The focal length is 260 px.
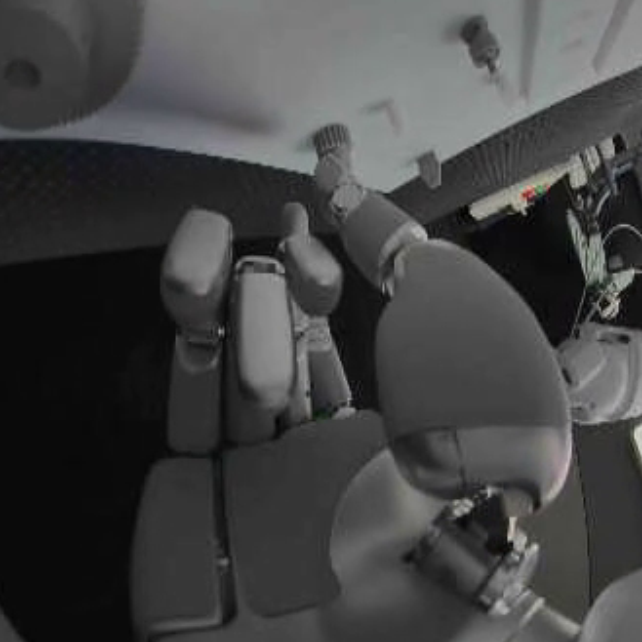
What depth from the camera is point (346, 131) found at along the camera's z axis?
13.0cm

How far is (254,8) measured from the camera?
55 mm

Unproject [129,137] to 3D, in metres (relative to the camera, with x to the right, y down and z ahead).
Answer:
(-0.087, -0.059, 0.087)

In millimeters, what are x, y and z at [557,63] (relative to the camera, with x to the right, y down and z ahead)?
(143, -121, 83)

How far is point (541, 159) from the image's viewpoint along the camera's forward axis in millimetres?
318

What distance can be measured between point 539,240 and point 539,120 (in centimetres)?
241.2

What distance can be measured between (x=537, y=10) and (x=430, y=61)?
5.6 cm

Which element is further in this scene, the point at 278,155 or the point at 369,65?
the point at 278,155

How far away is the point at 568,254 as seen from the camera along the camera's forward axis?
1612mm

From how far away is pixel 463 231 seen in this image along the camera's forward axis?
2018 millimetres

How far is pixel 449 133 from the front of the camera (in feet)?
0.56

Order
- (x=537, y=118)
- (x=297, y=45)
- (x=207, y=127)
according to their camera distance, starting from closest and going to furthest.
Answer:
1. (x=297, y=45)
2. (x=207, y=127)
3. (x=537, y=118)

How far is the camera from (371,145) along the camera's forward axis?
163 millimetres

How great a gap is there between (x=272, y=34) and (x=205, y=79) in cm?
2.9

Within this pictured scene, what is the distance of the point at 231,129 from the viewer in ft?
0.36

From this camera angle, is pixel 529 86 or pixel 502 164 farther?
pixel 502 164

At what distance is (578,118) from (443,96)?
10.36 inches

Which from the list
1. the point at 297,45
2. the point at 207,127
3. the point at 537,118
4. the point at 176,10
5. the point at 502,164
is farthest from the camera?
the point at 502,164

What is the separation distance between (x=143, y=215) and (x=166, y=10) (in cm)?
13.8

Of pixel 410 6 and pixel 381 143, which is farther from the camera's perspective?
pixel 381 143

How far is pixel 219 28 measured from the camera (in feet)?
0.19

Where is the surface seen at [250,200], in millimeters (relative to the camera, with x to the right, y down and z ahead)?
(-59, -77, 201)

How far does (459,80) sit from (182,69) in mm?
140
